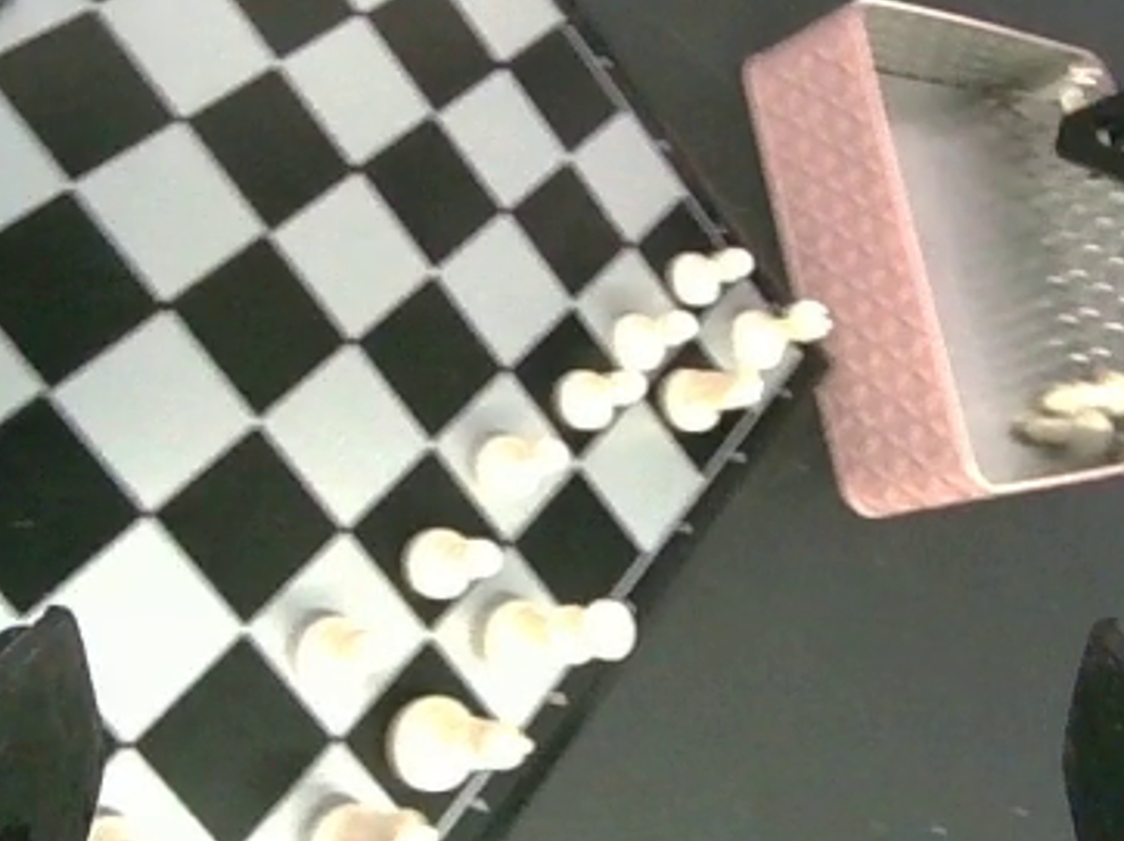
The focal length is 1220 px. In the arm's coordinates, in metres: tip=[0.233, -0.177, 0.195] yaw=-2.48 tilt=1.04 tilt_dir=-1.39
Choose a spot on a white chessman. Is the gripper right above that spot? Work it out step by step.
White chessman: at (439, 743)
Going straight down, the gripper lands at: (8, 762)
Offset right in the picture ≈ 0.085 m
Offset up in the picture ≈ 0.006 m
Picture right, in the arm's axes = (cos(yaw), sin(yaw)) = (cos(-2.48), sin(-2.48)) = (-0.789, -0.614)
Picture up, in the arm's axes = (-sin(yaw), cos(yaw)) = (0.614, -0.789)
Move = offset right × picture right + offset up × picture up = 0.085 × (-0.789, -0.614) + 0.006 × (0.614, -0.789) = (-0.063, -0.057) m
New position = tip + move = (0.233, -0.177) + (-0.063, -0.057) = (0.170, -0.234) m
Length of the move = √((-0.063)² + (-0.057)²) = 0.085 m
Lined up (within 0.02 m)? 0.085 ≥ 0.02, so no
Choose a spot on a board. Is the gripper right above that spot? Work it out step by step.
Board: at (128, 314)
Going straight down, the gripper lands at: (8, 762)
Offset right in the picture ≈ 0.007 m
Offset up in the picture ≈ 0.088 m
Picture right, in the arm's axes = (cos(yaw), sin(yaw)) = (cos(-2.48), sin(-2.48)) = (-0.789, -0.614)
Picture up, in the arm's axes = (-sin(yaw), cos(yaw)) = (0.614, -0.789)
Move = offset right × picture right + offset up × picture up = 0.007 × (-0.789, -0.614) + 0.088 × (0.614, -0.789) = (0.049, -0.074) m
New position = tip + move = (0.233, -0.177) + (0.049, -0.074) = (0.282, -0.251) m
Length of the move = √(0.049² + (-0.074)²) = 0.089 m
Lined up (within 0.02 m)? 0.089 ≥ 0.02, so no
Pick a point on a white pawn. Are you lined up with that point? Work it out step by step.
White pawn: at (445, 563)
Going straight down, the gripper lands at: (8, 762)
Offset right in the picture ≈ 0.085 m
Offset up in the picture ≈ 0.046 m
Picture right, in the arm's axes = (cos(yaw), sin(yaw)) = (cos(-2.48), sin(-2.48)) = (-0.789, -0.614)
Picture up, in the arm's axes = (-sin(yaw), cos(yaw)) = (0.614, -0.789)
Move = offset right × picture right + offset up × picture up = 0.085 × (-0.789, -0.614) + 0.046 × (0.614, -0.789) = (-0.039, -0.088) m
New position = tip + move = (0.233, -0.177) + (-0.039, -0.088) = (0.194, -0.265) m
Length of the move = √((-0.039)² + (-0.088)²) = 0.096 m
Lined up (within 0.02 m)? 0.096 ≥ 0.02, so no
